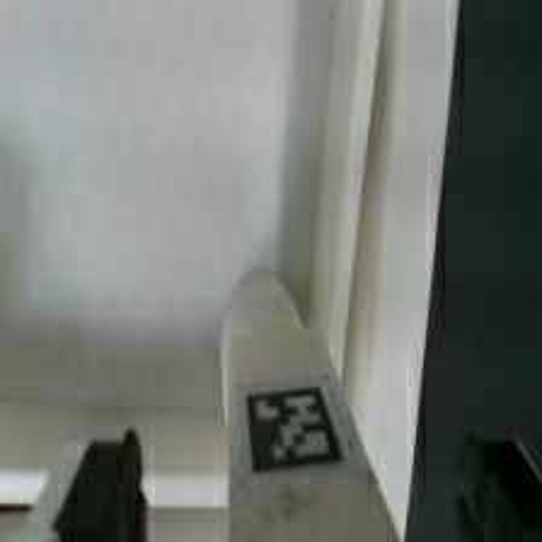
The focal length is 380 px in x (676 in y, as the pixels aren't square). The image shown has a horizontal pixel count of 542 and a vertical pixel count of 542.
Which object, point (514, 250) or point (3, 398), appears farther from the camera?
point (514, 250)

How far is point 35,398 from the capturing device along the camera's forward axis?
0.141 metres

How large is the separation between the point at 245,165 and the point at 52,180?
67 mm

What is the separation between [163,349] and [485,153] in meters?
0.141

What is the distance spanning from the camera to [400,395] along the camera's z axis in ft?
0.458

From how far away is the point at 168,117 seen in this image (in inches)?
5.37

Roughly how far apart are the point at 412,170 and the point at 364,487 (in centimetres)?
7.2

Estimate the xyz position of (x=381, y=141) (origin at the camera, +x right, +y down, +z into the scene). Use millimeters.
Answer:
(35, -23, 127)

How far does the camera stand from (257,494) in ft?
0.251

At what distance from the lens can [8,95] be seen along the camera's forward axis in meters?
0.126

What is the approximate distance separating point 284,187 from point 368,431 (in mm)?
60

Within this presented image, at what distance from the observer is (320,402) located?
0.095 metres

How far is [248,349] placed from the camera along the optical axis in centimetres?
11.0

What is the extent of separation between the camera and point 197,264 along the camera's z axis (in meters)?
0.146

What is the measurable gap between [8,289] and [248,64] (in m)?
0.096

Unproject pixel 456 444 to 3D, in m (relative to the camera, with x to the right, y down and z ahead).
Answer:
(0.087, 0.048, 0.184)

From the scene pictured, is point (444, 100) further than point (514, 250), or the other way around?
point (514, 250)

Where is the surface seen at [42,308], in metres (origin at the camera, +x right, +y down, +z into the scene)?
(-0.083, 0.008, 0.137)

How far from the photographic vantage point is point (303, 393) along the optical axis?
0.097 metres

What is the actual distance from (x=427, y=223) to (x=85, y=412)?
12.9cm

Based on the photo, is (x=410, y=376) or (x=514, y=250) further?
(x=514, y=250)
